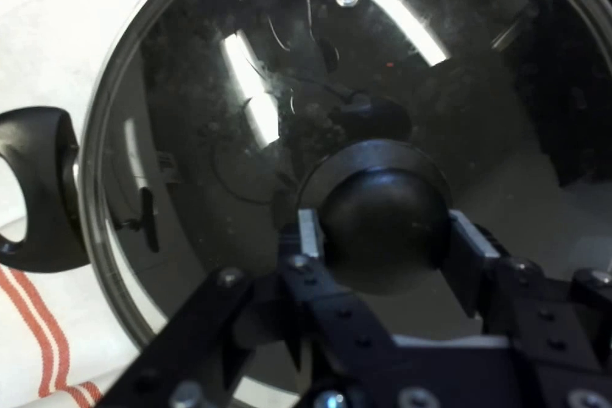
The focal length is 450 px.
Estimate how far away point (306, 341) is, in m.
0.107
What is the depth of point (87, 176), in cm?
19.9
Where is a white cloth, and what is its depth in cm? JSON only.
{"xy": [36, 335], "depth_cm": 34.7}
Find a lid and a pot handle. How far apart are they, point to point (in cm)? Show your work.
Lid: pixel (279, 64), depth ≈ 18.5 cm
Pot handle: pixel (28, 136), depth ≈ 20.2 cm
Gap in the image plane ≈ 11.7 cm
Depth gap = 20.2 − 18.5 = 1.7 cm
Total distance = √(gap in the image plane² + depth gap²) = √(11.7² + 1.7²) = 11.8 cm
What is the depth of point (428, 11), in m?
0.180
